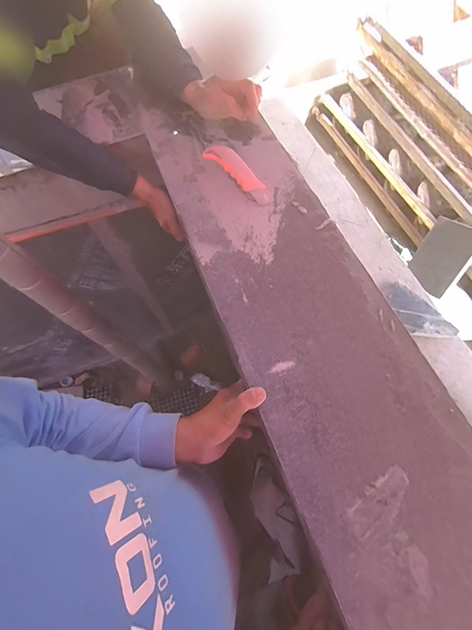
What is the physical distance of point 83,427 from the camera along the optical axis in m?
0.354

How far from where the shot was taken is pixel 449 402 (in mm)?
354

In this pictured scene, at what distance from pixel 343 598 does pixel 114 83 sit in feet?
3.088

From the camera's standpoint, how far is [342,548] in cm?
30.6

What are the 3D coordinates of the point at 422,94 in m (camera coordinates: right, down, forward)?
(1.059, -1.250, 1.650)

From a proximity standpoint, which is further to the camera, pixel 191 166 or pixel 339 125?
pixel 339 125

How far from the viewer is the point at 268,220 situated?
47.3 centimetres

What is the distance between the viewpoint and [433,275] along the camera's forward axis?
1.600m

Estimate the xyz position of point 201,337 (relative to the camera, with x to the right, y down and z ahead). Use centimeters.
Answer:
(-18.0, 11.6, 150.3)

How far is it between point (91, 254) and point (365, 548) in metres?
0.880

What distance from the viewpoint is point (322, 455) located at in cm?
34.0

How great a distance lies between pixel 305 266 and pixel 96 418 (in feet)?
1.152

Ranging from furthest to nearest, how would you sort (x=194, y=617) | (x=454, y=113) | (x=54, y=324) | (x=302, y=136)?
1. (x=454, y=113)
2. (x=302, y=136)
3. (x=54, y=324)
4. (x=194, y=617)

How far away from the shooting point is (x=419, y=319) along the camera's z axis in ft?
2.788

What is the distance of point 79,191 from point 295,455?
698 millimetres

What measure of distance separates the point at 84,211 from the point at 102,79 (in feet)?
0.939

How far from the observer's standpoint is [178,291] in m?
1.143

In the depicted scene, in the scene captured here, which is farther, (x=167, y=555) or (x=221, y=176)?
(x=221, y=176)

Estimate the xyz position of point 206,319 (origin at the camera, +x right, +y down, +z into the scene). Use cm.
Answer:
(-15.0, 2.1, 147.8)

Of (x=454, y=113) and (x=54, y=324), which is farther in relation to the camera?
(x=454, y=113)

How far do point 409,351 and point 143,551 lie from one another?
1.185ft

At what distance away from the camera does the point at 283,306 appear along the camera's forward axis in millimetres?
413

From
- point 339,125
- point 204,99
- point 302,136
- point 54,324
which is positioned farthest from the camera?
point 339,125
